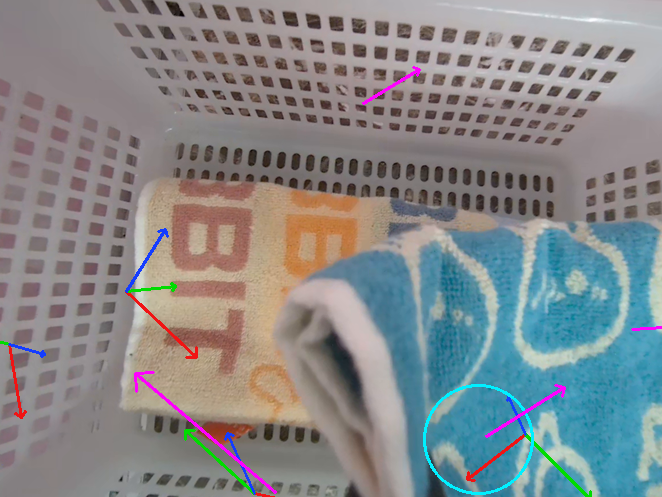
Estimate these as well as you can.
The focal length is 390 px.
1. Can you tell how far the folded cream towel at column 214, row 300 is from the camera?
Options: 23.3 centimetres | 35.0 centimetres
23.3 centimetres
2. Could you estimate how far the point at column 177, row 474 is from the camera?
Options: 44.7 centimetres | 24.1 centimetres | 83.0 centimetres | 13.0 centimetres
24.1 centimetres
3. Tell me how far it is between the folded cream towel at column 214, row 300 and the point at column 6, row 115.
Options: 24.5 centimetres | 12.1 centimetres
12.1 centimetres
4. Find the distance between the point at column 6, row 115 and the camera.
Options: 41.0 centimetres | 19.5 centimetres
19.5 centimetres
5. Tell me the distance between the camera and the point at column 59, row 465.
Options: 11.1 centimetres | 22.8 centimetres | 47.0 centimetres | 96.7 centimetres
22.8 centimetres
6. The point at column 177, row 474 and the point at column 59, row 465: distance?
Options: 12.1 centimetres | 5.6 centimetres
5.6 centimetres
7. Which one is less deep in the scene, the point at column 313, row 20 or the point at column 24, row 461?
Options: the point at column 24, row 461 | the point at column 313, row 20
the point at column 313, row 20
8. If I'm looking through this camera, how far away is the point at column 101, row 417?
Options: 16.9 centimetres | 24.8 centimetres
24.8 centimetres
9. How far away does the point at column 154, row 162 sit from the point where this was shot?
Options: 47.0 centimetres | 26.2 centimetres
26.2 centimetres
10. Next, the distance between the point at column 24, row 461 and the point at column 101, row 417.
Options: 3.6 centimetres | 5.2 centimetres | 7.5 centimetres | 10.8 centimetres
3.6 centimetres
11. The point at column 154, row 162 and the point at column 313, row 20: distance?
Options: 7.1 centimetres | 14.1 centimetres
14.1 centimetres
